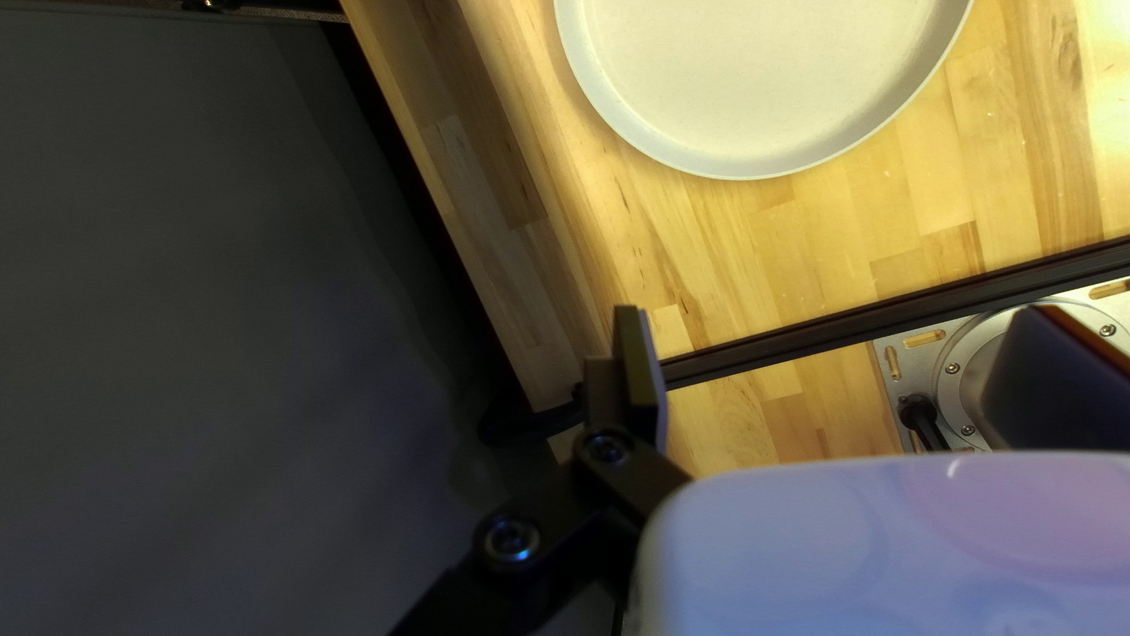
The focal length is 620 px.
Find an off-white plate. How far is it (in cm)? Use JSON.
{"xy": [743, 87], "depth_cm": 41.7}
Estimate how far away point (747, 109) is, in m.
0.423
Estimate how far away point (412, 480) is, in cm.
54.0
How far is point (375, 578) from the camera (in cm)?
46.7
